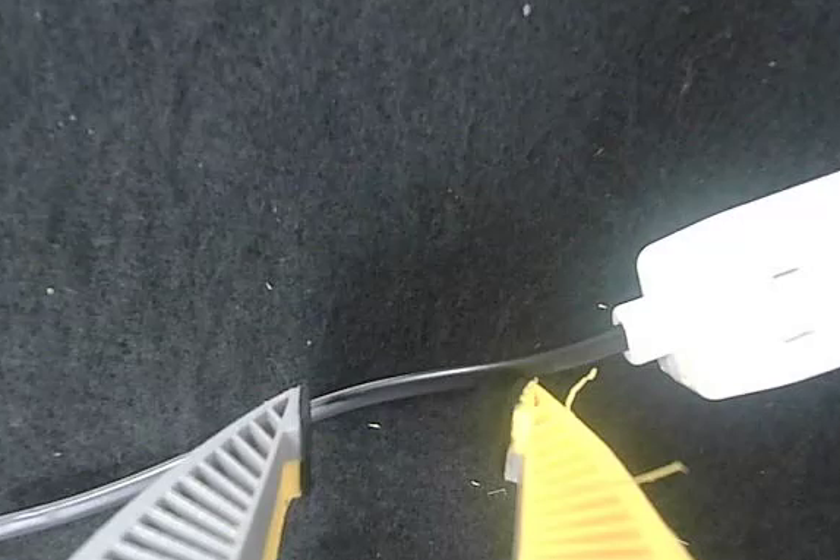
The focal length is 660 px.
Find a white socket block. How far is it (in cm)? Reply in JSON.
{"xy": [751, 304], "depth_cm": 11.4}
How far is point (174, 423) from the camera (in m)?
0.134
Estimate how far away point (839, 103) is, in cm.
12.4
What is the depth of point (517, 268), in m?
0.130
